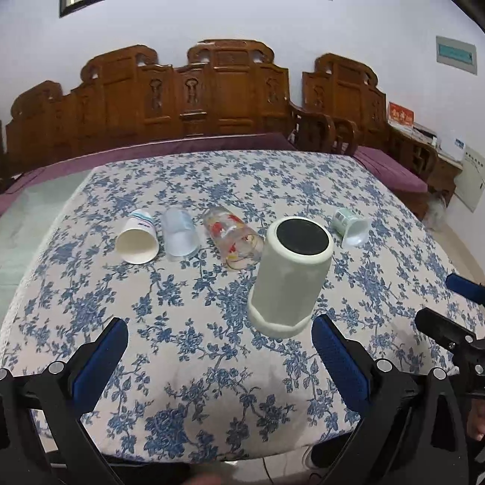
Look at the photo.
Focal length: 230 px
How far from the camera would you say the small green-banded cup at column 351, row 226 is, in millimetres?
367 mm.
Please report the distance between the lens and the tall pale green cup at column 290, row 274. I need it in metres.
0.202 m.
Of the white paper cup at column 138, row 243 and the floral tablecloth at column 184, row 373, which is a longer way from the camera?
The white paper cup.
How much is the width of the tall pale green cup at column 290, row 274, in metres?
0.070 m.
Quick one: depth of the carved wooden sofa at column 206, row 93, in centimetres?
112.6 cm.
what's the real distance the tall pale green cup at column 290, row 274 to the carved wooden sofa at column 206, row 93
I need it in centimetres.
134.9 cm.
